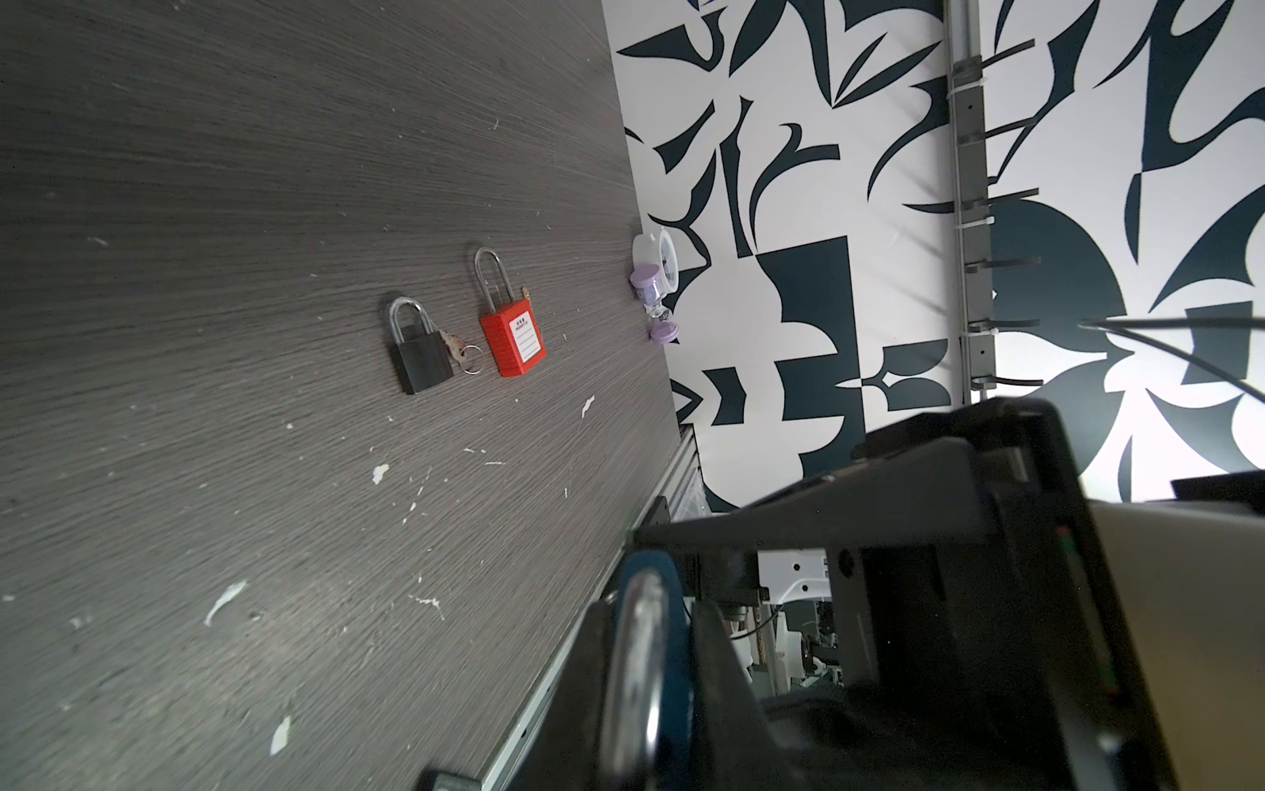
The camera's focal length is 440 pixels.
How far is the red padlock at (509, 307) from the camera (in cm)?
33.2
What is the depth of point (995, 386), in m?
0.622
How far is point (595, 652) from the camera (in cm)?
7.8
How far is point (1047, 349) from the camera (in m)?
0.611
